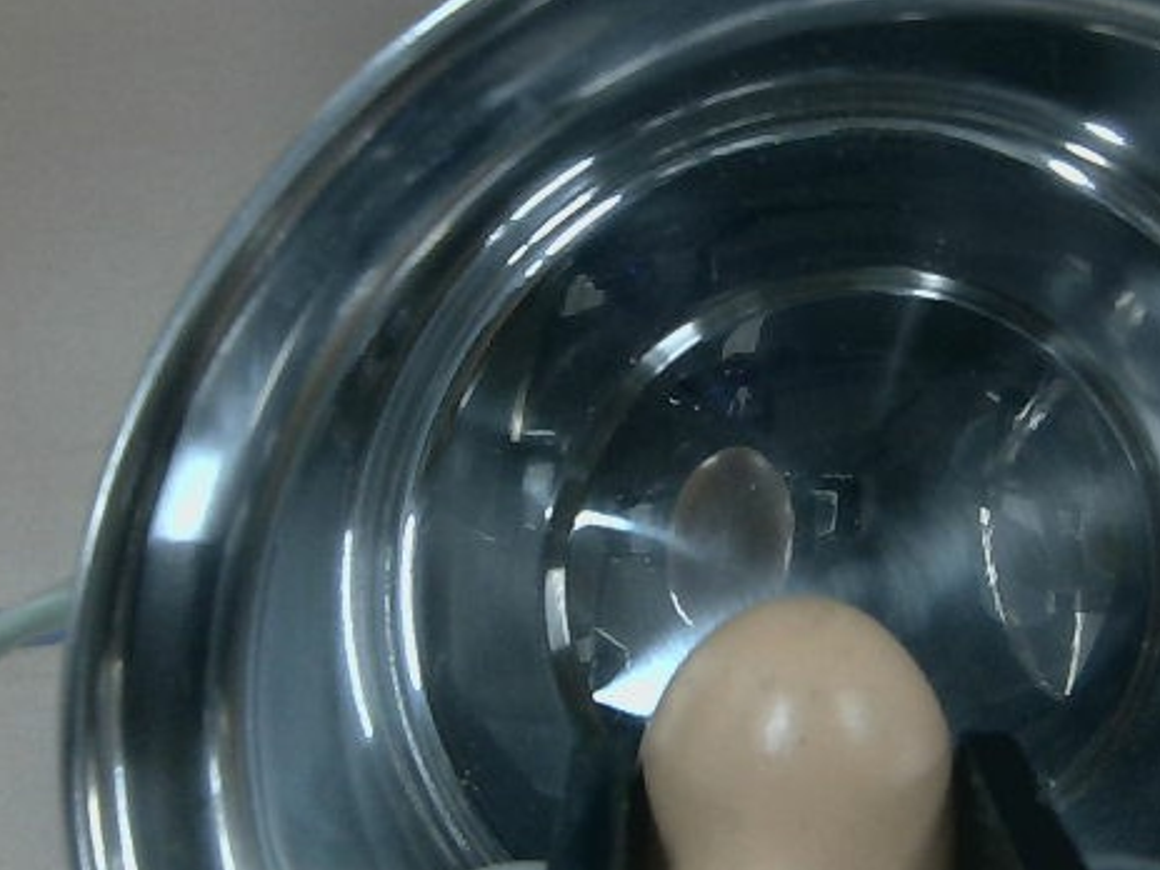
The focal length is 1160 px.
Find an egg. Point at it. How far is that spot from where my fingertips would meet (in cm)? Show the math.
Where the fingertips would meet: pixel (791, 809), depth ≈ 16.0 cm
Egg: pixel (798, 738), depth ≈ 13.4 cm
Ahead = object depth − fingertip depth = 13.4 − 16.0 = -2.6 cm
Right of the fingertips ≈ -0.1 cm
Down from the fingertips ≈ -1.8 cm
Total distance = √(ahead² + right² + down²) = √((-2.6)² + (-0.1)² + (-1.8)²) = 3.2 cm
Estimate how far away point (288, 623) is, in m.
0.17
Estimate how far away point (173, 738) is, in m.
0.15
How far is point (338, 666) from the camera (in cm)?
18.4
